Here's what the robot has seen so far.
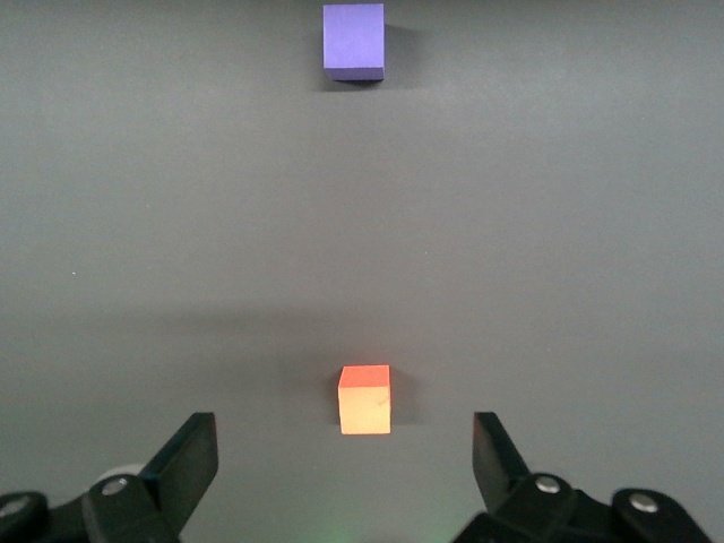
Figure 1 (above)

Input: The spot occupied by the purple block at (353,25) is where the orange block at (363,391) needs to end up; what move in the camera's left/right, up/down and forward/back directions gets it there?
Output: Left: 0.4 inches, up: 15.6 inches, back: 3.4 inches
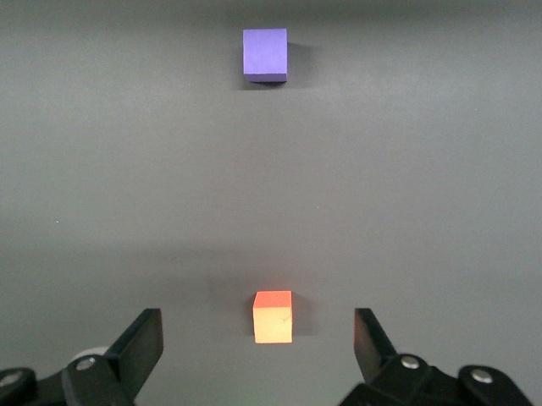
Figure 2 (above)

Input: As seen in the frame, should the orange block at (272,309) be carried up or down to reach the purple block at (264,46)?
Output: Up
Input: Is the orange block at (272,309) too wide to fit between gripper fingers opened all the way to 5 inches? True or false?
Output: False
